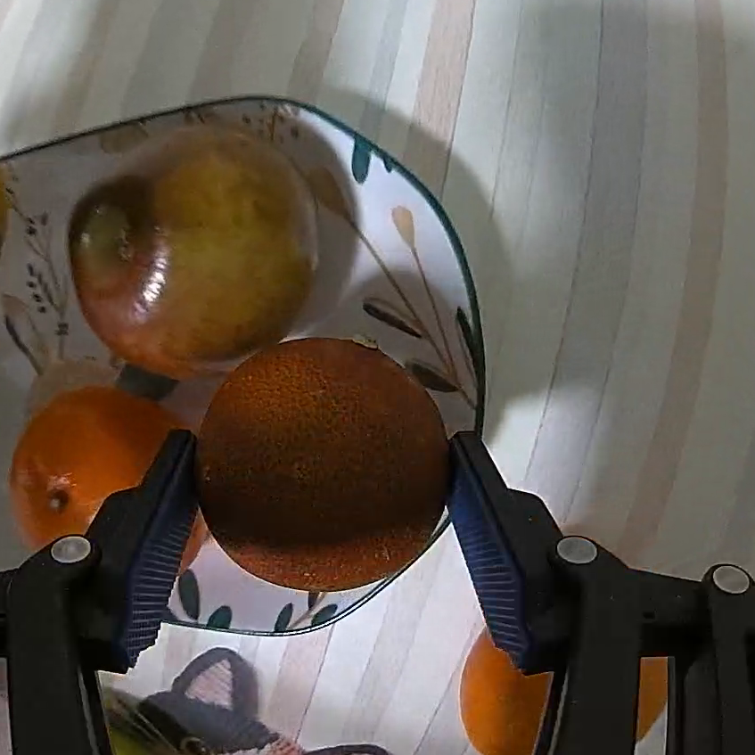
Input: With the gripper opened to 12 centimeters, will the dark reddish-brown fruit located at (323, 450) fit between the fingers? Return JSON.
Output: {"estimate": true}
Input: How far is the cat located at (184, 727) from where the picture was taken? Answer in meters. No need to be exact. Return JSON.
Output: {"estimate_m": 0.17}
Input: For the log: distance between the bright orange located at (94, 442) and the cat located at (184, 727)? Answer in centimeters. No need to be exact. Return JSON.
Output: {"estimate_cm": 15}
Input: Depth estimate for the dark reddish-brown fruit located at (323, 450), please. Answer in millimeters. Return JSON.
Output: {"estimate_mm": 98}
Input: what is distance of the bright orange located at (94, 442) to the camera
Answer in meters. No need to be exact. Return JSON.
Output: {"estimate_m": 0.13}
